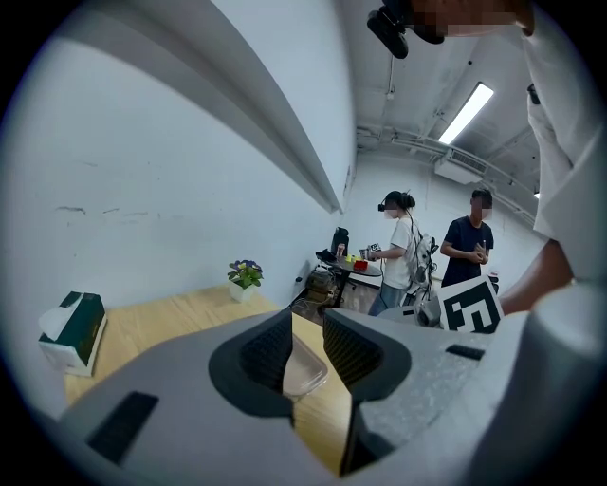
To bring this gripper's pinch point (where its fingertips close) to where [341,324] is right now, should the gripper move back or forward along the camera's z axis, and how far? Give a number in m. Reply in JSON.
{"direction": "back", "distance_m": 0.028}

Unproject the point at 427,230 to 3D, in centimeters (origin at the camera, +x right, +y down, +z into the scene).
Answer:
(271.1, -24.7, 260.0)

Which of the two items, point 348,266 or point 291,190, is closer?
point 291,190

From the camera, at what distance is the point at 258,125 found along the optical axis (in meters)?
0.506

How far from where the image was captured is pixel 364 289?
2834 mm

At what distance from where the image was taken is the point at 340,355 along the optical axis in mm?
79

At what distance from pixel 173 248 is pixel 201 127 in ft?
1.240

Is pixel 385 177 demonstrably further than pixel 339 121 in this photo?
Yes

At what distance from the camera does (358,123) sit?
6.806 ft

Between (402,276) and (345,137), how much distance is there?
162.9 centimetres

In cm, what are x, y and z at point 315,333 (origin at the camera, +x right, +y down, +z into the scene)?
(3.2, 28.3, 39.4)

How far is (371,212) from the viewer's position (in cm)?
293.7

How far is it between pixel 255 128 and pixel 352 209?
9.373 ft

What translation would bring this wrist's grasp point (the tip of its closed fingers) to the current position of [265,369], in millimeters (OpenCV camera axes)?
(-32, 26, -41)

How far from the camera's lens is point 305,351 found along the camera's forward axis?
28.4 cm

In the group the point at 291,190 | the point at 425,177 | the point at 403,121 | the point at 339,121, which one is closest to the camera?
the point at 291,190

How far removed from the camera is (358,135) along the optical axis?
2404mm

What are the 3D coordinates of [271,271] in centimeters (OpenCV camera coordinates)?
(-23.2, 20.9, 98.1)

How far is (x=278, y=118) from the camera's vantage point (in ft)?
1.655

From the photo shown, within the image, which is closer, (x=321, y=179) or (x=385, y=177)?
(x=321, y=179)

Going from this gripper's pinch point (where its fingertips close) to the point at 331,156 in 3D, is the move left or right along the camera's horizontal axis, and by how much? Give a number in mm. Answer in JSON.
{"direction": "right", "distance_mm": 217}

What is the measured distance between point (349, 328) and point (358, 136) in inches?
133.20

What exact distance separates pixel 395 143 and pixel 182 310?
139.79 inches

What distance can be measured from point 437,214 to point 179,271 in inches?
160.29

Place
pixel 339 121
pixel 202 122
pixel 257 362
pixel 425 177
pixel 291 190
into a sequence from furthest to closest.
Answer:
1. pixel 425 177
2. pixel 339 121
3. pixel 291 190
4. pixel 202 122
5. pixel 257 362

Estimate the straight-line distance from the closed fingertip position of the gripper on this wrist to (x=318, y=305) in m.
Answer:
1.871

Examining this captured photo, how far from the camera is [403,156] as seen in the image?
104.49 inches
